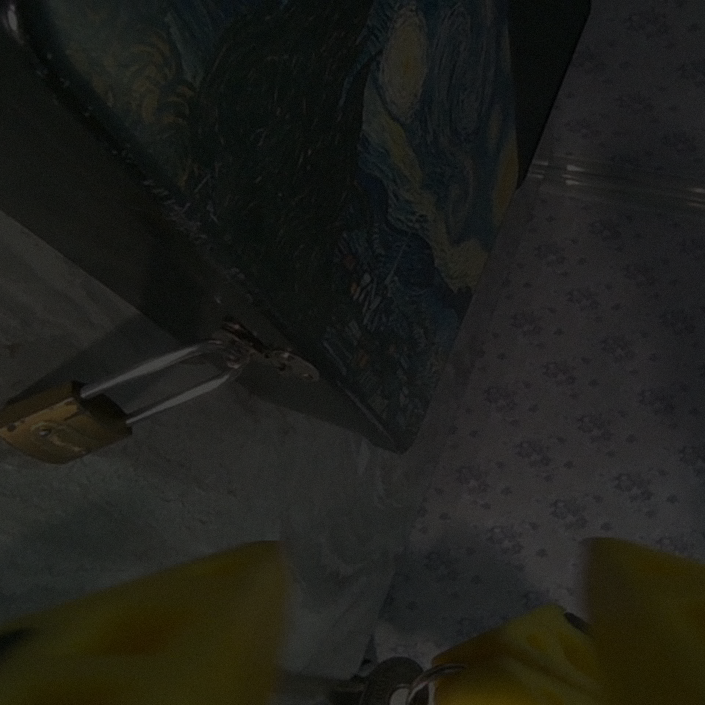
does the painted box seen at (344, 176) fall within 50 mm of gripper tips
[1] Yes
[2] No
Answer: [2]
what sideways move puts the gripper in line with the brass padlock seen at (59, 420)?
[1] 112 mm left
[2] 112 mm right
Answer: [1]
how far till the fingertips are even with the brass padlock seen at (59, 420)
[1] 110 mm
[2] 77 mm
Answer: [2]
